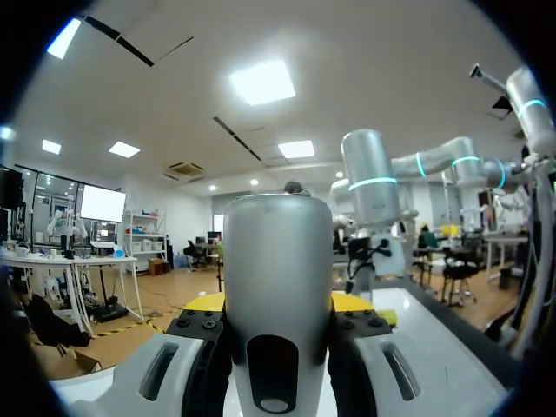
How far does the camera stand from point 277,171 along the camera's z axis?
4.32 metres

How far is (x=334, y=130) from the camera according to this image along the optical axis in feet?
8.97

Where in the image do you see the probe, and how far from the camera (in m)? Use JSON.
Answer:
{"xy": [279, 286], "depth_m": 0.066}

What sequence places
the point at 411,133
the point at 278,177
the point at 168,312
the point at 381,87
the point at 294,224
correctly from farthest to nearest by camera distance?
the point at 278,177 → the point at 411,133 → the point at 168,312 → the point at 381,87 → the point at 294,224

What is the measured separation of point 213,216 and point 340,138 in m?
4.54

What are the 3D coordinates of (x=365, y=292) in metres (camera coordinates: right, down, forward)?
(0.150, 0.141, 0.288)

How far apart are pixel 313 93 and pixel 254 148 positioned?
168.3cm

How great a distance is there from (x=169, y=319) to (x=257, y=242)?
7.656 ft

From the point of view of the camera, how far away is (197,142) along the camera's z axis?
9.263 feet

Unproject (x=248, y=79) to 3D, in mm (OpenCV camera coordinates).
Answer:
(-354, -1394, 1502)

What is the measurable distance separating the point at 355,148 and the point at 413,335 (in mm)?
421

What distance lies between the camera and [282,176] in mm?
4635

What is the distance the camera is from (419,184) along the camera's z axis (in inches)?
166.32

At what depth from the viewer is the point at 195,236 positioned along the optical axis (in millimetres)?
5286

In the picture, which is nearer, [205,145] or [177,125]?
[177,125]

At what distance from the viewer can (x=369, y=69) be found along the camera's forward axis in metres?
1.37

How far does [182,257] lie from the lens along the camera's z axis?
4670 mm
